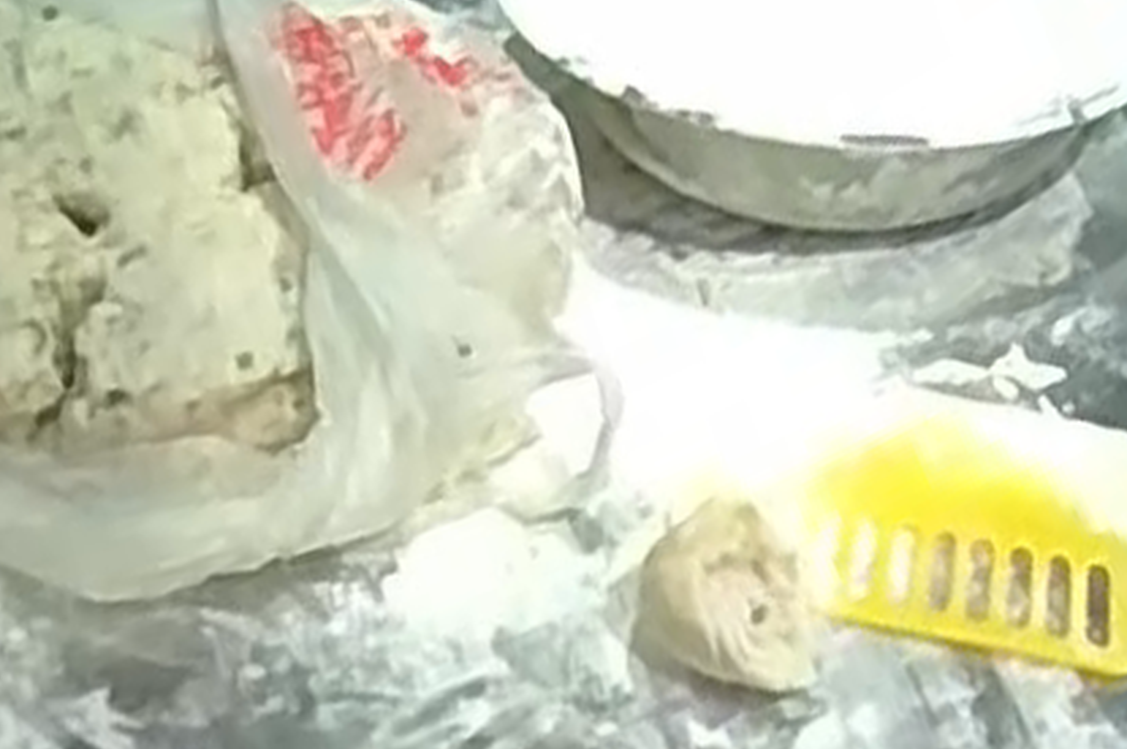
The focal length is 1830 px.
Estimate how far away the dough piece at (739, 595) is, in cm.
54.4
